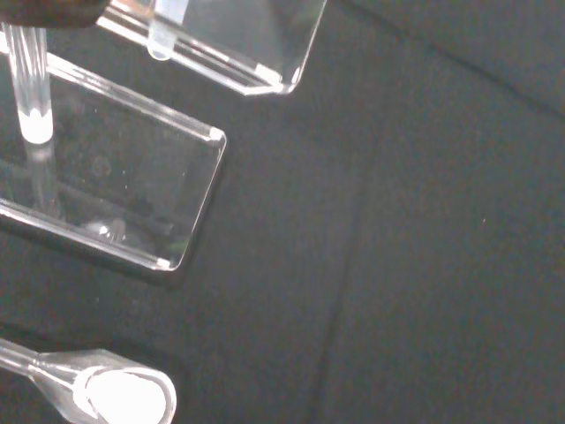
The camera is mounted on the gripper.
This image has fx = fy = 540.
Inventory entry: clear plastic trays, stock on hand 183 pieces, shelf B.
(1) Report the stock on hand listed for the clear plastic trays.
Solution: 183 pieces
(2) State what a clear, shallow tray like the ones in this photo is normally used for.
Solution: A clear, shallow tray is normally used to hold or contain small items or samples.
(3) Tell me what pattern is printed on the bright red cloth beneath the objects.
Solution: The cloth isn't red; it is a plain, dark grey or black surface with no printed pattern.
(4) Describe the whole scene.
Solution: Several clear plastic items lie on a dark, creased cloth, including two rectangular tray-like pieces at the upper left and top. A clear tube with a bright white tip is over one of them, and a clear, flared object with a white interior is at the lower left. The right side is mostly bare cloth.
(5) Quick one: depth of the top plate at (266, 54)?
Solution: 15.1 centimeters
